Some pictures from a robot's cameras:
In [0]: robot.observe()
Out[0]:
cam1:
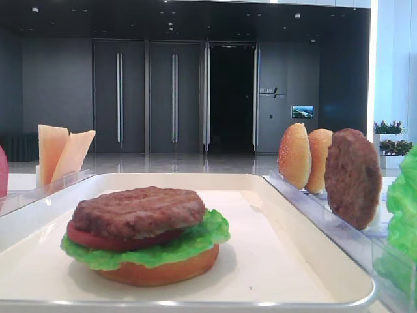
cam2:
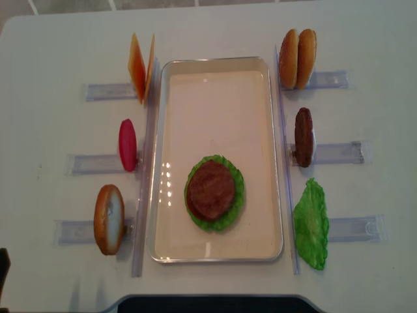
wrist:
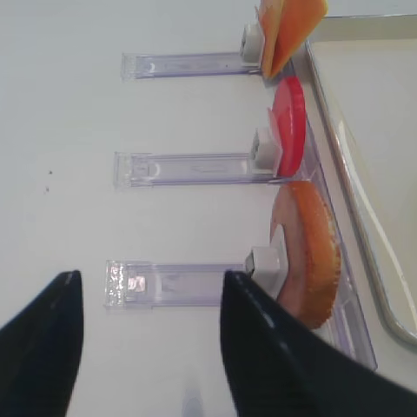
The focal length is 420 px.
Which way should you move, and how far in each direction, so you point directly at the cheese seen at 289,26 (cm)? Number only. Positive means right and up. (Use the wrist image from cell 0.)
[+13.8, +6.6]
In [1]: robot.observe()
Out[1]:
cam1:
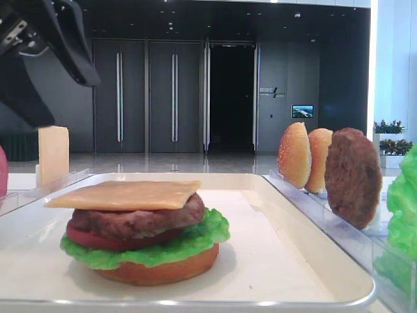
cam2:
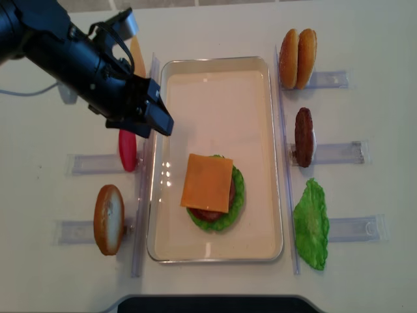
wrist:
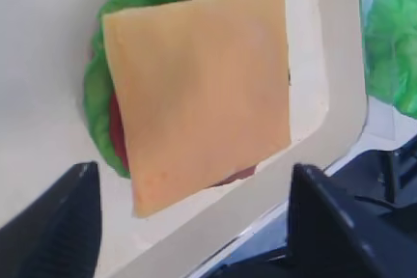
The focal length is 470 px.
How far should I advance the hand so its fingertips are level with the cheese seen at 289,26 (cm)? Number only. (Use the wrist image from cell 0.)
33.8
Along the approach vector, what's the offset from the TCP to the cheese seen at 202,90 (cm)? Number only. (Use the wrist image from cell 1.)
8.2
